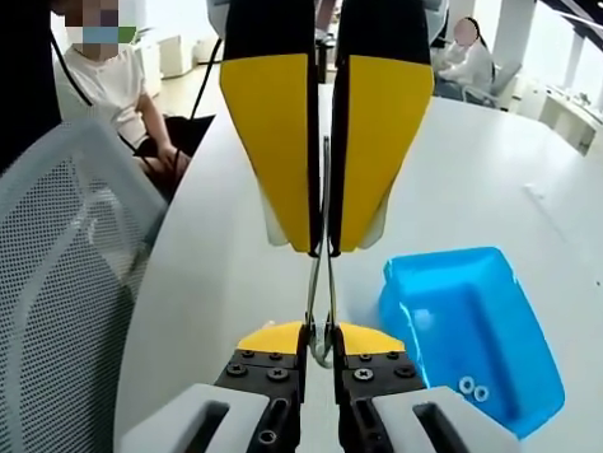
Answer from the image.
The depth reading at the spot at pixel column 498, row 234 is eleven inches.
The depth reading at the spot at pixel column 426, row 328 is eight inches.
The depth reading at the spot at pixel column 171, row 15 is one hundred seventeen inches.
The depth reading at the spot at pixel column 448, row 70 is sixty-four inches.
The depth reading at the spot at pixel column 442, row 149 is seventeen inches.
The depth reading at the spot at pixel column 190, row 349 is eight inches.
